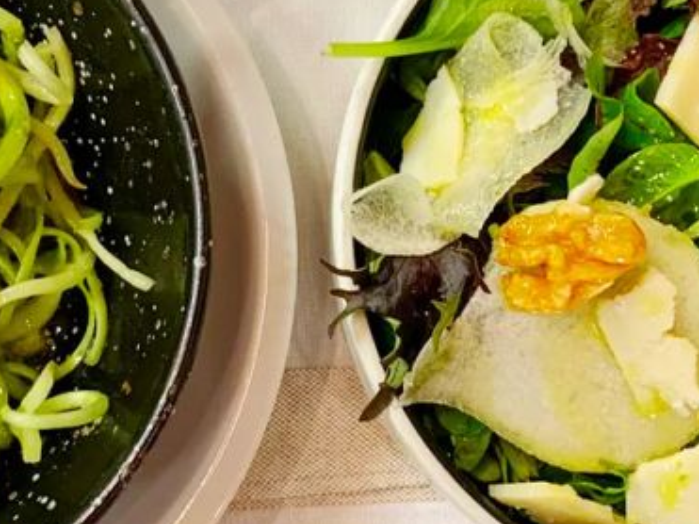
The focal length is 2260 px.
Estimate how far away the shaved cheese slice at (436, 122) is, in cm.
49.9
